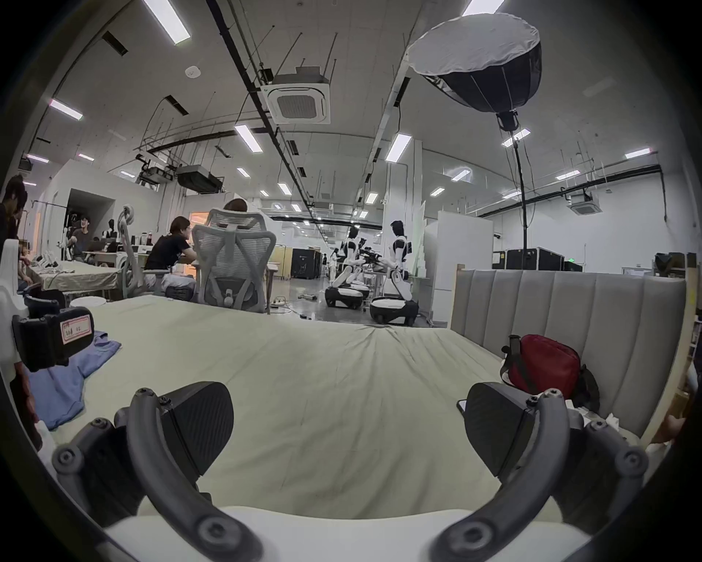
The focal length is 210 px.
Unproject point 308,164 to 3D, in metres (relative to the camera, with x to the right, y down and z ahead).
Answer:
(-1.532, -4.196, 6.634)

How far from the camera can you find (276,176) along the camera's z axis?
664.4 cm

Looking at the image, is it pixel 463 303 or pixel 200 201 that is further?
pixel 200 201

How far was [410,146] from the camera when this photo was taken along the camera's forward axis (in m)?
5.439

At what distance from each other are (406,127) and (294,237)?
534.7cm

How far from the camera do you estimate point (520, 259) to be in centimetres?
311.2

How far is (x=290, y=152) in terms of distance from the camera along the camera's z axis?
6.161m

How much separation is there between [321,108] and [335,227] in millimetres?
5122

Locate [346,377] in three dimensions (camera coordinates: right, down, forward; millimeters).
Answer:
(-13, 259, 525)

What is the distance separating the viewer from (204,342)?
0.571 m

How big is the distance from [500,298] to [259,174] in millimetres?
8183

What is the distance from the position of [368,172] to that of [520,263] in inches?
208.09

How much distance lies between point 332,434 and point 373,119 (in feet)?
20.025

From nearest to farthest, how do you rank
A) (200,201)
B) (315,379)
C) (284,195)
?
(315,379), (200,201), (284,195)

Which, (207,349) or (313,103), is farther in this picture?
(313,103)

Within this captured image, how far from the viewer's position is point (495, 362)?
611 mm

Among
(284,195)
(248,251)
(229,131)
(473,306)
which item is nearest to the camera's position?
(473,306)

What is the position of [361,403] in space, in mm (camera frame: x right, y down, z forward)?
(22, 270, 410)

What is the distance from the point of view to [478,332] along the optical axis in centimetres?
81.9

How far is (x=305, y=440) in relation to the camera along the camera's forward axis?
28.0 cm

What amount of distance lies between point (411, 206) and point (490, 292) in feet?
18.240

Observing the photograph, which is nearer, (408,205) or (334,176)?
(408,205)

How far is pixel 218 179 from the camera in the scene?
5618mm
